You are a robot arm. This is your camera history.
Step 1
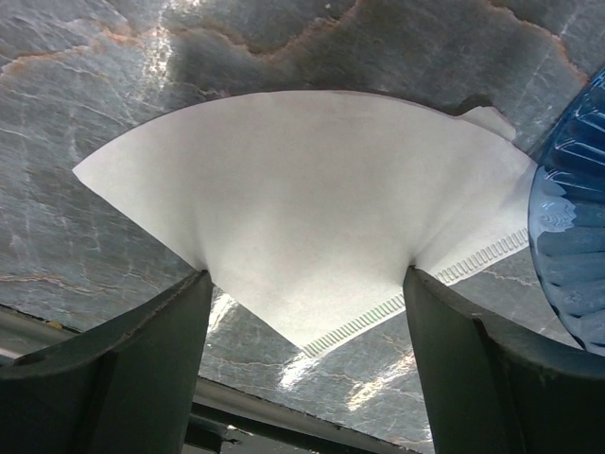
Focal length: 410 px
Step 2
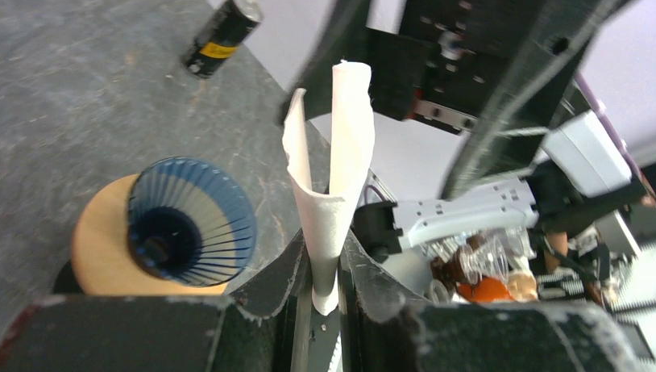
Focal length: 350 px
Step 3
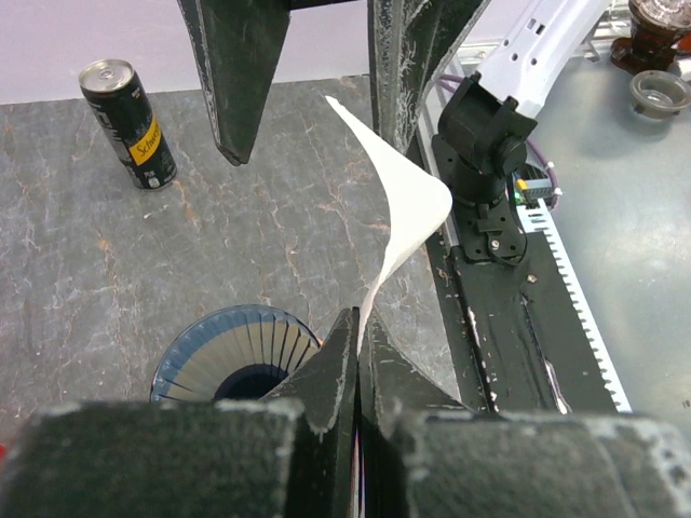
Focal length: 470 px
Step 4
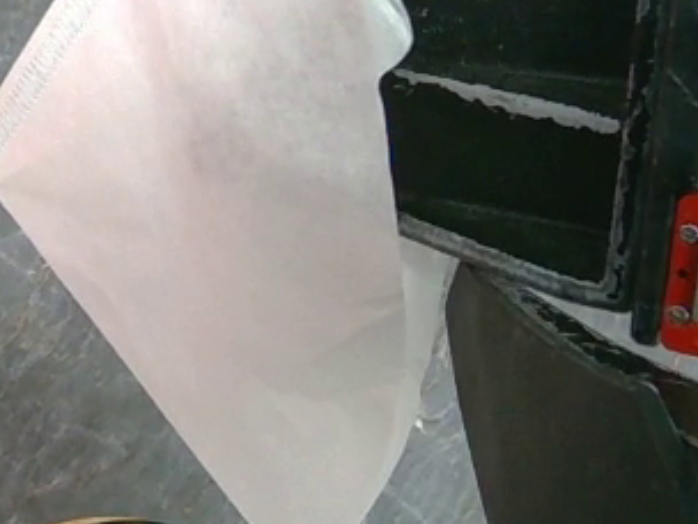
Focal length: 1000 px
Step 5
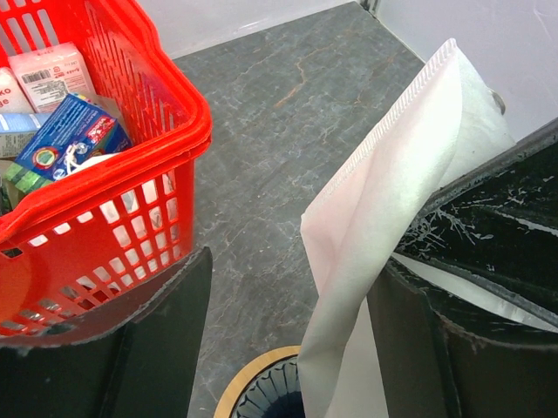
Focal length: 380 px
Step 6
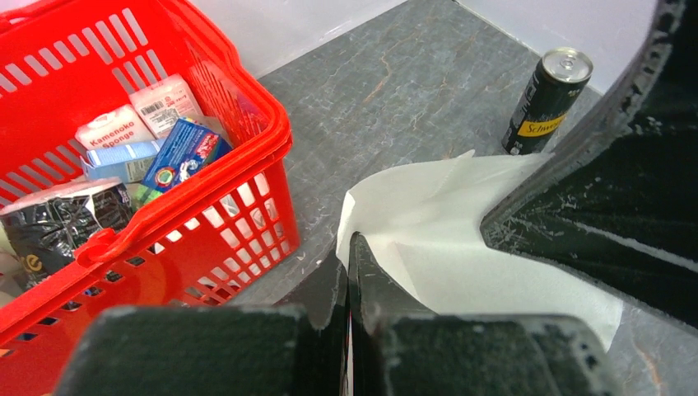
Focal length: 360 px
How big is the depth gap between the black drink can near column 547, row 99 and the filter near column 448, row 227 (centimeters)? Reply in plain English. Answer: Looks like 25.1 centimetres.
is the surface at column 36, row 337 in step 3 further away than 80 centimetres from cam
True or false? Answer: False
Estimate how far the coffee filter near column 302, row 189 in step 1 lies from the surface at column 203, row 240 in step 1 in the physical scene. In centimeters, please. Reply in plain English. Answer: I get 4.0 centimetres.
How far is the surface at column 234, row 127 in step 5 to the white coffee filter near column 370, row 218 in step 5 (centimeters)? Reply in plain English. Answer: About 46.9 centimetres.
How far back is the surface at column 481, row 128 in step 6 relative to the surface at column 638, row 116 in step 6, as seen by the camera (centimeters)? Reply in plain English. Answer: Around 46.8 centimetres deeper.
